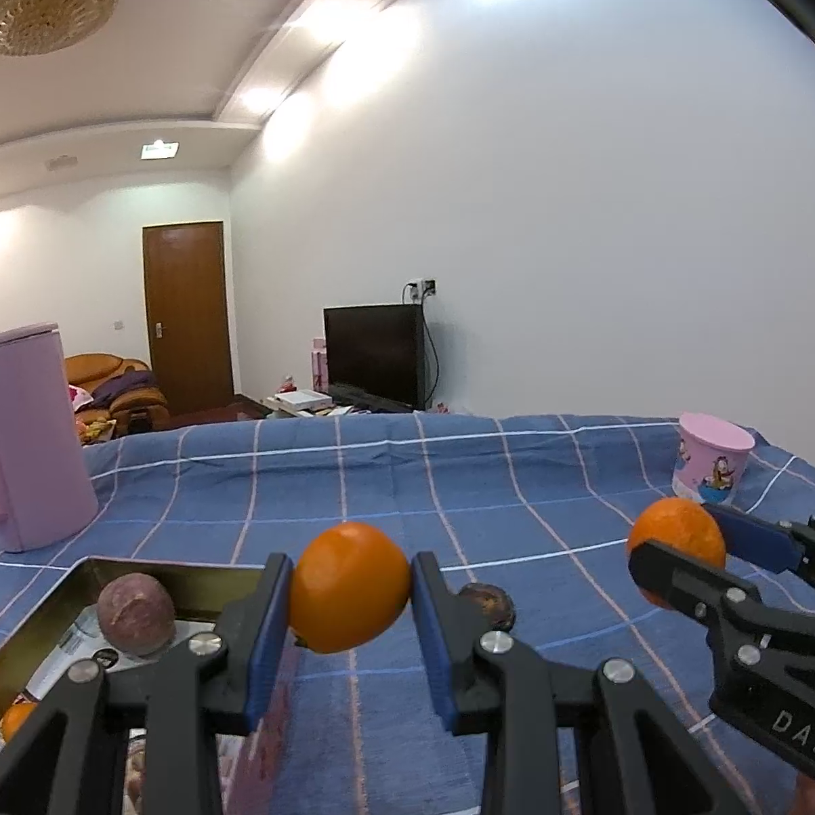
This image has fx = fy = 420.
[request] Would you say the lilac kettle @ (36, 499) or the orange @ (353, 578) is farther from the camera?
[reply] the lilac kettle
[request] How wide is the orange @ (353, 578) where the fingers would close on it?
[reply] 37 mm
[request] For the purple round fruit @ (134, 610) and the pink tin @ (706, 447), whose distance to the camera is larger?
[reply] the pink tin
